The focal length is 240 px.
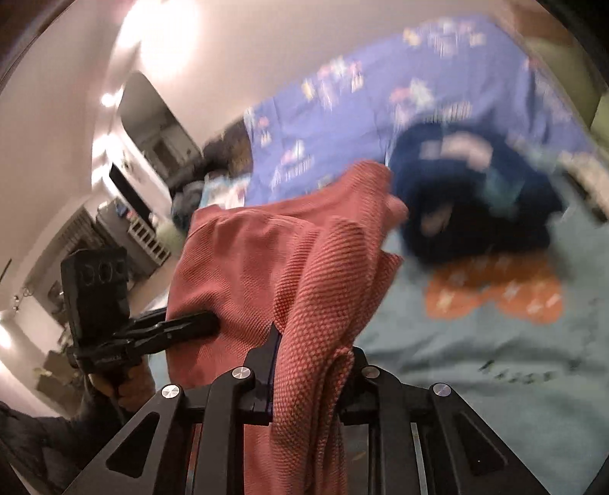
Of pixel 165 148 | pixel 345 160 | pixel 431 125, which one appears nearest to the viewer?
pixel 431 125

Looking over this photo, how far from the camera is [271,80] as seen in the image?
111.7 centimetres

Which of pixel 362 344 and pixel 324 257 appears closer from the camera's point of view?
pixel 324 257

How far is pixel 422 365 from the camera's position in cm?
15.3

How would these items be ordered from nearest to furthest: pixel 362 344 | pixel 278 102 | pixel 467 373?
pixel 467 373
pixel 362 344
pixel 278 102

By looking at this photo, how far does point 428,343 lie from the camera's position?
0.165m

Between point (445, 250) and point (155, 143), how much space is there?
4097mm

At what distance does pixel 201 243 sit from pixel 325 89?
112.4 cm

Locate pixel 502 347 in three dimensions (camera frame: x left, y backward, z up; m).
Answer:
(-0.154, -0.122, -0.073)

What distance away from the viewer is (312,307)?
0.243 feet

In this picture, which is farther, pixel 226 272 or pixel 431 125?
pixel 431 125

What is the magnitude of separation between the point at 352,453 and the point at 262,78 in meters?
1.566

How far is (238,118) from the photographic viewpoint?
1.263 metres

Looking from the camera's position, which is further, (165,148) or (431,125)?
(165,148)

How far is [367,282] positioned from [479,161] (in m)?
0.193

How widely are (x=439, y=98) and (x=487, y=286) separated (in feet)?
2.436

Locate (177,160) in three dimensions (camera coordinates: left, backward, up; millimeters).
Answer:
(2076, -3293, 1461)

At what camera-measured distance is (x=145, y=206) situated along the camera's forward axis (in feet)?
10.080

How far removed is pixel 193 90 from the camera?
134.1 centimetres

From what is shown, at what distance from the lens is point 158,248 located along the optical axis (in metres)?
3.630

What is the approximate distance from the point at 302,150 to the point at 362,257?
1.014 m

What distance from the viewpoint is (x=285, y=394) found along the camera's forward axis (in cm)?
6.2

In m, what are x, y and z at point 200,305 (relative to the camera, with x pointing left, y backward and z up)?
(0.067, -0.138, -0.037)
